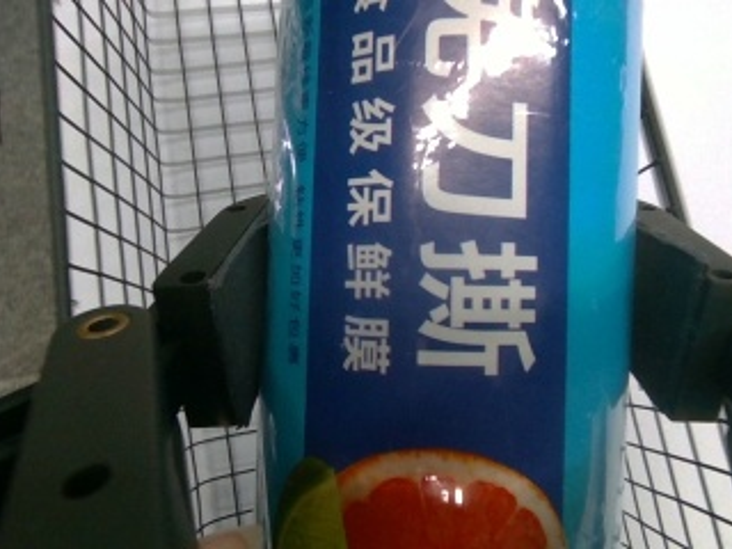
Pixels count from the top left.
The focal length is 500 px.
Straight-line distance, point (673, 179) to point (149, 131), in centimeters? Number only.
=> 17.6
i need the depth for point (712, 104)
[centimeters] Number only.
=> 20.8
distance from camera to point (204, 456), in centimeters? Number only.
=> 17.3
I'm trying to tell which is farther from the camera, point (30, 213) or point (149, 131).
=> point (30, 213)
